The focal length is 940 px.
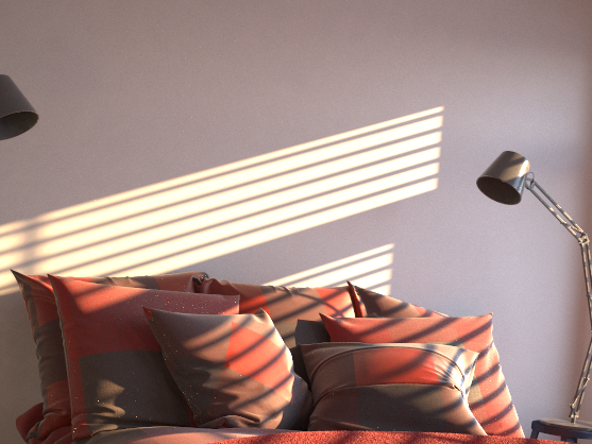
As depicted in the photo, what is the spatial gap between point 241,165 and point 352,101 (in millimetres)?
589

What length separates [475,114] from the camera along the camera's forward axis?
4.42 meters

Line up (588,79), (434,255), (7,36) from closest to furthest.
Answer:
(7,36) → (434,255) → (588,79)

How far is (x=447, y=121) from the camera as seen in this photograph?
4363 millimetres

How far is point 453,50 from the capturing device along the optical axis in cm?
438

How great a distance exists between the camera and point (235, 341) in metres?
3.17

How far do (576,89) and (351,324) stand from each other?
6.00ft

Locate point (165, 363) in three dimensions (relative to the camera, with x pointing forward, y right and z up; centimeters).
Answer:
(312, -44, -47)

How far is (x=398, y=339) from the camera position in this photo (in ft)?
11.8

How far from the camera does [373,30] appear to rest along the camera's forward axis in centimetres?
424

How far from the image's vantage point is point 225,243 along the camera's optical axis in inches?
156

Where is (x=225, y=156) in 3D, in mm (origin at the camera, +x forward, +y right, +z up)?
(3974, -294, 271)

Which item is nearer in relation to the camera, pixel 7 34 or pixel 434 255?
pixel 7 34

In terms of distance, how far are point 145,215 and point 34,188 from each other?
448mm

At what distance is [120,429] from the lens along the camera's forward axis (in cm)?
296

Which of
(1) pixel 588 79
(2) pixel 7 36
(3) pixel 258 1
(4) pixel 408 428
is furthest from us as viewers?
(1) pixel 588 79

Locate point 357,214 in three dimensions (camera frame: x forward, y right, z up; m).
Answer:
(4.19, 0.27, 0.03)

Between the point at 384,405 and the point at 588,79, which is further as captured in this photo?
the point at 588,79

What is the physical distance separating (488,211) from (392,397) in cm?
161

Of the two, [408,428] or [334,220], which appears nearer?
[408,428]

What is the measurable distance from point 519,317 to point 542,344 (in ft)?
0.63

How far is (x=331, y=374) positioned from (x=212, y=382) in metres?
0.45

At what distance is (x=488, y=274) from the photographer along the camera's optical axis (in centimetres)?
442
